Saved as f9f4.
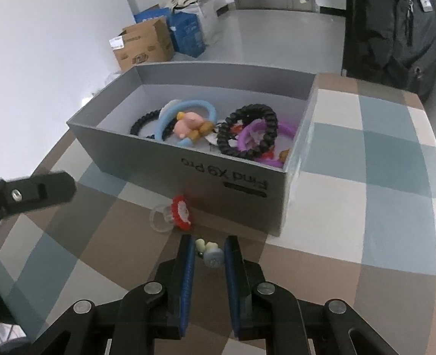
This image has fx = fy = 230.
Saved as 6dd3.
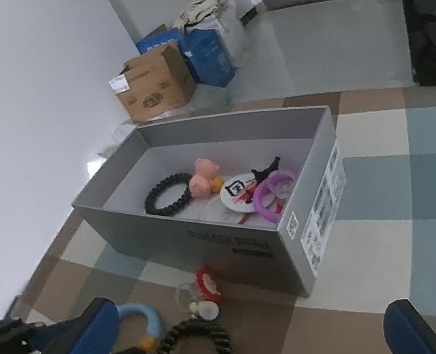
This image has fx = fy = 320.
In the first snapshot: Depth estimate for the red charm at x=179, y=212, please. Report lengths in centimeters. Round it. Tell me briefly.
I'd say 15 centimetres.
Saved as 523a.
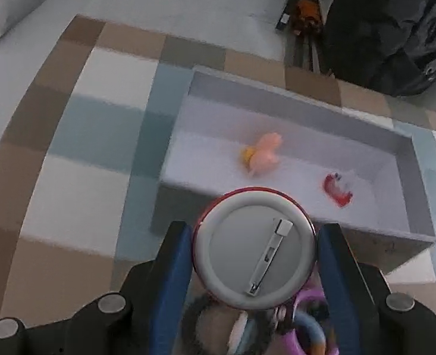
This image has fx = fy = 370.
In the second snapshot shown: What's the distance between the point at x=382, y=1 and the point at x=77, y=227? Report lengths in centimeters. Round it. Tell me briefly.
228 centimetres
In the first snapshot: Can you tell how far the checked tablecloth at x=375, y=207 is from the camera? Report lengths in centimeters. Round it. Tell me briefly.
The camera is 14 centimetres from the checked tablecloth at x=375, y=207.
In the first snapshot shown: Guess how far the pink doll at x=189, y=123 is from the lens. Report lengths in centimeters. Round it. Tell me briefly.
About 19 centimetres from the camera.
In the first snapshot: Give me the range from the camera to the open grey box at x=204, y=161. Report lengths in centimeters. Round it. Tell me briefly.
Close to 12 centimetres.
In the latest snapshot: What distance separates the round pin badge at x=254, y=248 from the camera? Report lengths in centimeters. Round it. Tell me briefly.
It's about 12 centimetres away.
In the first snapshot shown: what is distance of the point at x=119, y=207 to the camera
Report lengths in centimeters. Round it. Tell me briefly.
Roughly 18 centimetres from the viewpoint.
